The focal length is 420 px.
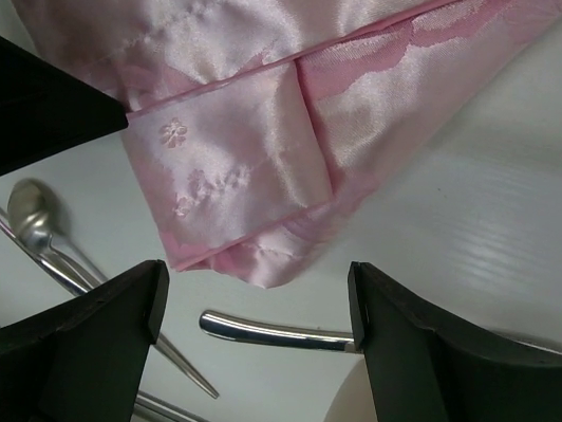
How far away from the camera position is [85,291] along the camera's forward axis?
0.304 m

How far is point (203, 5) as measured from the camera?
0.170 meters

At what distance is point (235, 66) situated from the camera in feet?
0.560

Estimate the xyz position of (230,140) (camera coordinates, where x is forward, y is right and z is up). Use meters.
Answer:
(0.187, -0.023, 0.032)

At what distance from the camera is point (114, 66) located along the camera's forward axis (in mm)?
189

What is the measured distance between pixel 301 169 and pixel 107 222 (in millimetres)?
160

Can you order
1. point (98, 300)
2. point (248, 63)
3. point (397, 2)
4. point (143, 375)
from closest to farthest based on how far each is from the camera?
point (98, 300)
point (397, 2)
point (248, 63)
point (143, 375)

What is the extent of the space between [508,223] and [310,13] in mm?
129

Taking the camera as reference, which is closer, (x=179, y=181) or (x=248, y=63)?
(x=248, y=63)

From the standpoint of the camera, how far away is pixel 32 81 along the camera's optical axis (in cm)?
16.0

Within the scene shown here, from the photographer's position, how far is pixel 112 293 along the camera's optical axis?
0.354 ft

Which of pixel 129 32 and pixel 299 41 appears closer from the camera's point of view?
pixel 299 41

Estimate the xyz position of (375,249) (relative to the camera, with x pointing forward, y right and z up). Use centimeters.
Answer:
(21.8, 5.0, -2.0)

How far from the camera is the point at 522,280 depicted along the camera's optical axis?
0.662 feet

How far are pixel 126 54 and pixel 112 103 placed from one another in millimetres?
23

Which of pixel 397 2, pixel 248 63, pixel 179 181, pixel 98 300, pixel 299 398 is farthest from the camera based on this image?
pixel 299 398

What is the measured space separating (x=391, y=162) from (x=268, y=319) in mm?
134

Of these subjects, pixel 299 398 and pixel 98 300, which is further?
pixel 299 398

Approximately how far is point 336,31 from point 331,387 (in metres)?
0.218

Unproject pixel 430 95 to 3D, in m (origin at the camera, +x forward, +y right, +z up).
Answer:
(0.167, 0.060, 0.046)

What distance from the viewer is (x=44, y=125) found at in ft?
0.542

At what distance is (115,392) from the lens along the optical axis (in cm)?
10.7

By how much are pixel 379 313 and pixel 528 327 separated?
5.57 inches
